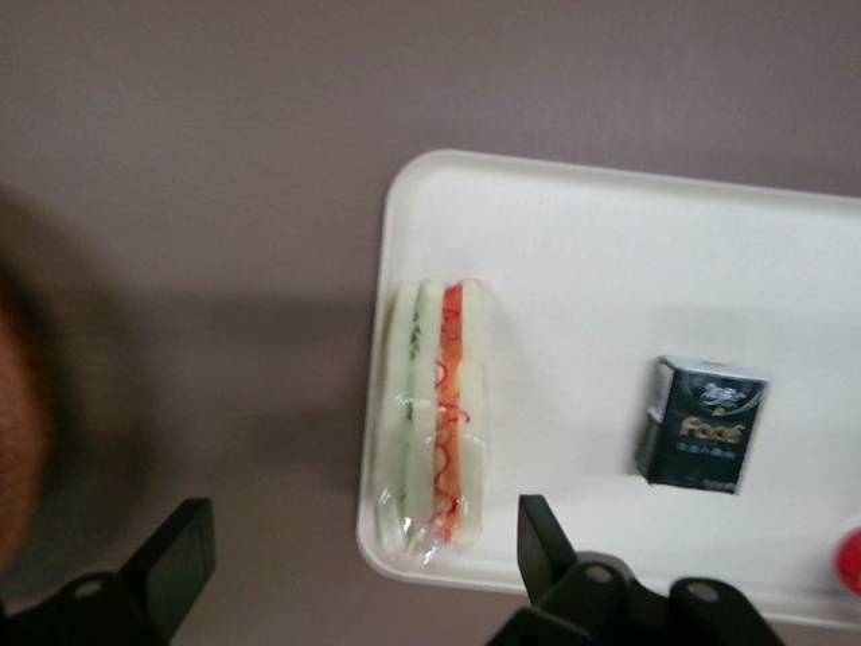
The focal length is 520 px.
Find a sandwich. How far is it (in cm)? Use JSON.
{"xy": [433, 419], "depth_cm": 25.0}
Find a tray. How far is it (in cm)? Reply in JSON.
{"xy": [565, 242], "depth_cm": 29.8}
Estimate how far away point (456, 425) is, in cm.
24.8
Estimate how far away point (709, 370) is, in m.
0.287
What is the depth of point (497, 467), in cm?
32.9
